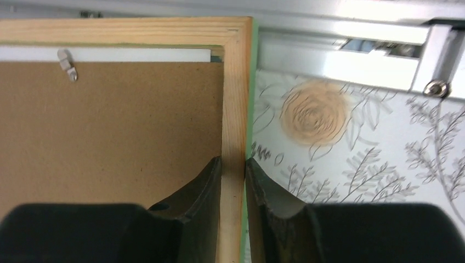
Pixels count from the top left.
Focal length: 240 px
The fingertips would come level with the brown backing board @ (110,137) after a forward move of 29 mm.
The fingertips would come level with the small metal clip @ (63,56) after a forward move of 75 mm.
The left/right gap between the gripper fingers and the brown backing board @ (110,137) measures 92 mm left.
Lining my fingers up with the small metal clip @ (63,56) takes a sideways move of 127 mm left.
